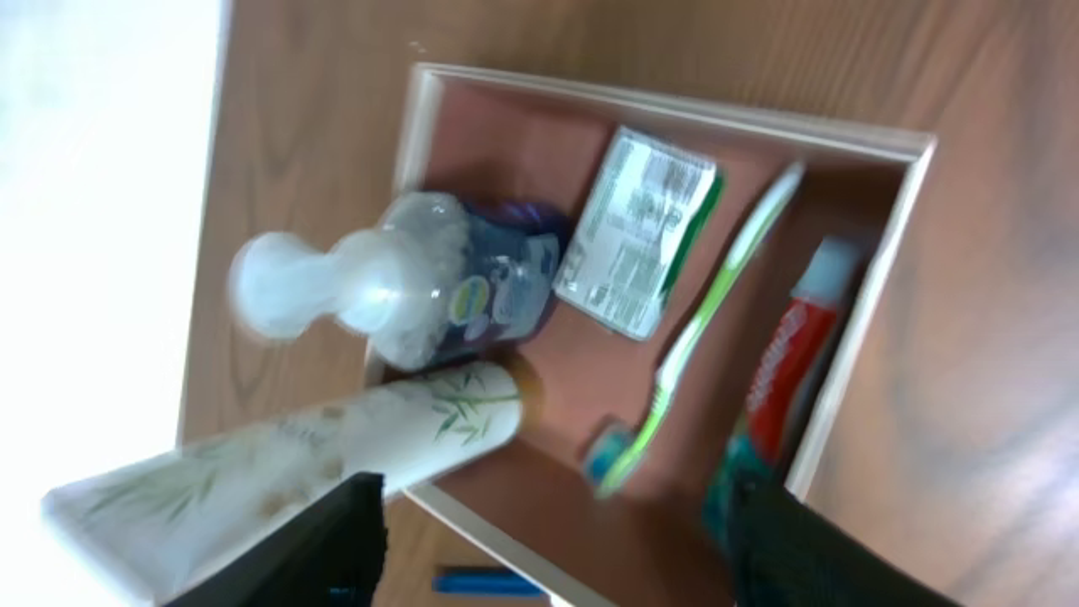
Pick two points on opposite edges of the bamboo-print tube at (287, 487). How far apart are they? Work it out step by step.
Physical size ≈ 18.4 cm
Edge pixels: (77, 556), (522, 412)
Apparent size = √((522 - 77)² + (556 - 412)²) = 468 px
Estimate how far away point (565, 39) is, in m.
0.30
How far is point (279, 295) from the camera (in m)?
0.18
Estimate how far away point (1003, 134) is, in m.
0.20
